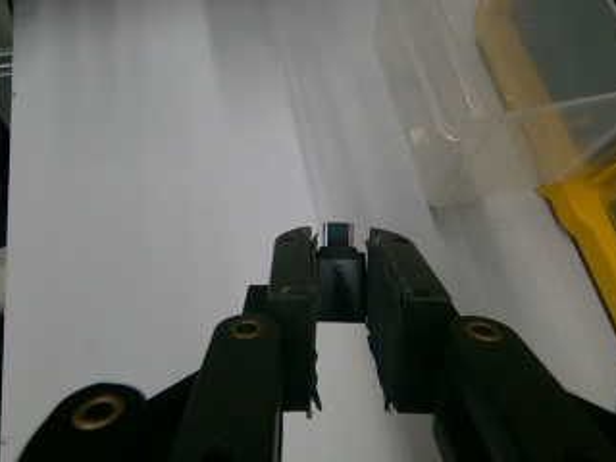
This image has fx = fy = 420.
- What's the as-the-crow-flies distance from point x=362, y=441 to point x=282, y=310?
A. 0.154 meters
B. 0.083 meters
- A.
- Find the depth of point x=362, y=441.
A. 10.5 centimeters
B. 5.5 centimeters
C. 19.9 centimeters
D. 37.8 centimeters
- C.
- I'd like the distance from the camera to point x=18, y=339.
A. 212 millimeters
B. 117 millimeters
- A.
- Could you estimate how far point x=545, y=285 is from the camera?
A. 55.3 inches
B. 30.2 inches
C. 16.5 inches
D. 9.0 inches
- D.
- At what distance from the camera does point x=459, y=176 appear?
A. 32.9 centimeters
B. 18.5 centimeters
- B.
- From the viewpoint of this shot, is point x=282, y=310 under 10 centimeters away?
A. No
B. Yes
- B.
